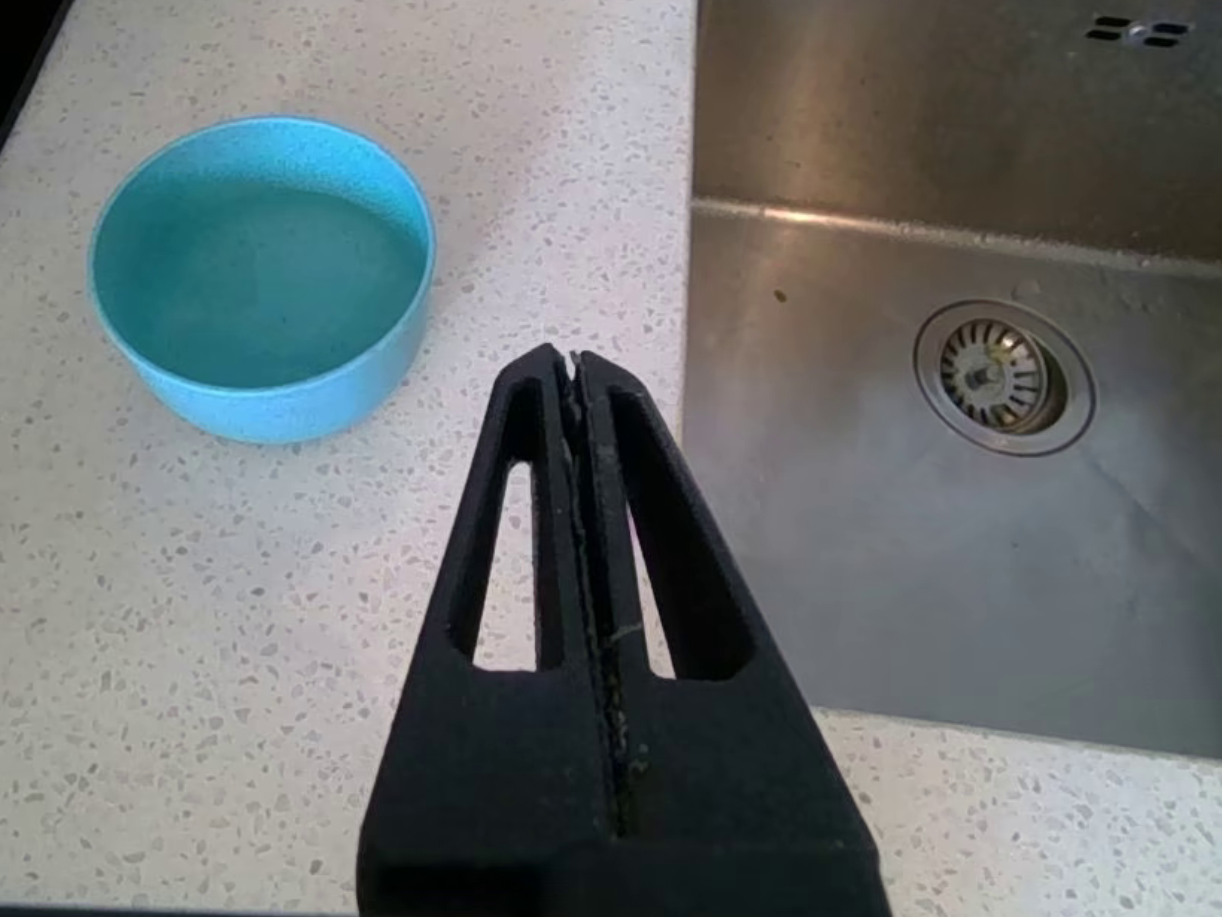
Along the camera's viewing axis, the sink is 50.7 cm out.
The physical width of the teal-blue bowl comes out to 12.4 cm.
From the viewpoint of this photo, the teal-blue bowl is 37.8 cm away.
